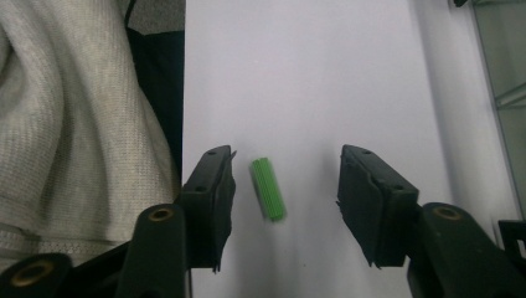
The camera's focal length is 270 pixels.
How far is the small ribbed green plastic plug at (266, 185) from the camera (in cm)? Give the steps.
True size ≈ 2.6 cm
Opposite edges: (258, 159), (277, 220)
Apparent size = √((277 - 258)² + (220 - 159)²) = 64 px
Depth = focal length · true size / apparent size = 270 · 2.6 / 64 = 11.0 cm
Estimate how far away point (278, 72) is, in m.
0.12
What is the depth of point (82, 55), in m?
0.15
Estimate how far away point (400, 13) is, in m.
0.12
